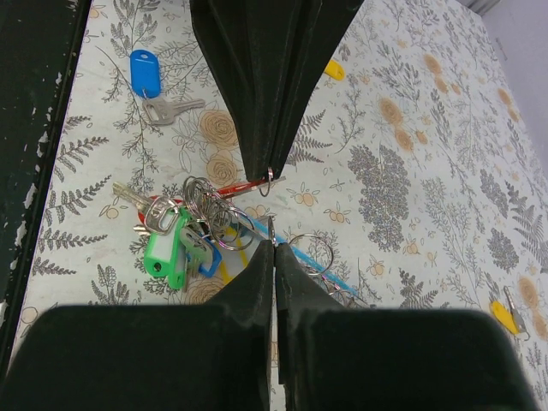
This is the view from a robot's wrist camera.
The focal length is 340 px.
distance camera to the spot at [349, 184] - 33.6 centimetres
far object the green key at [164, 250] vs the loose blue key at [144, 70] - the loose blue key
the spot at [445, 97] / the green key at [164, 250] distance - 48.3 centimetres
